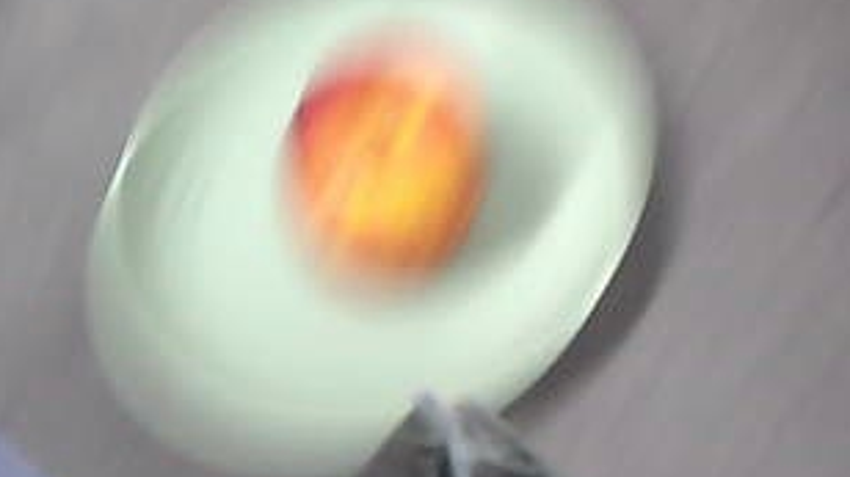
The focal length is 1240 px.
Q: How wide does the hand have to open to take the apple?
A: 0.066 meters.
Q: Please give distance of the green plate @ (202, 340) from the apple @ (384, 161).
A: 0.107 meters.
